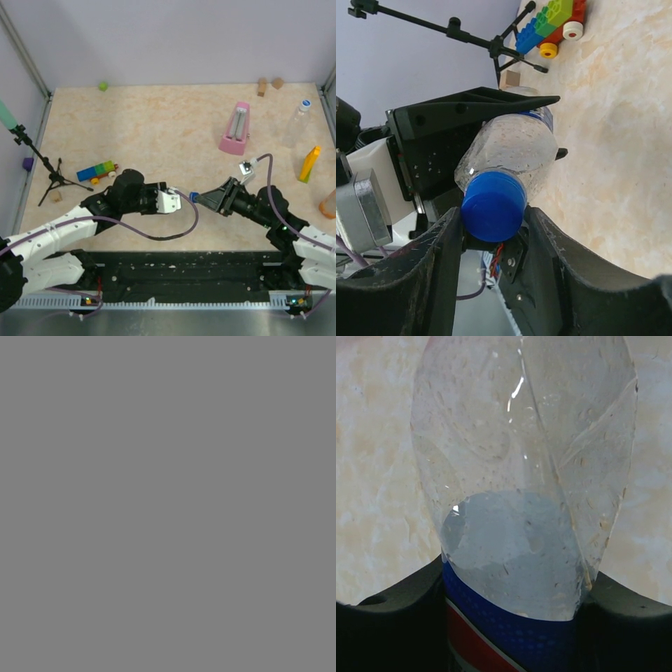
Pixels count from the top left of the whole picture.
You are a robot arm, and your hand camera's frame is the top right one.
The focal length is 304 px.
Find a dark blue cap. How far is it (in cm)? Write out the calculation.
Pixel: (493, 204)
Opposite edges: (484, 240), (503, 171)
Size in the image = √((503 - 484)² + (240 - 171)²) = 72 px
Physical size ≈ 3.5 cm
Depth = focal length · physical size / size in the image = 304 · 3.5 / 72 = 14.8 cm
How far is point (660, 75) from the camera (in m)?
0.289
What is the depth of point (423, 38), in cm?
67.8
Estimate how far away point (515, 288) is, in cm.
46.0
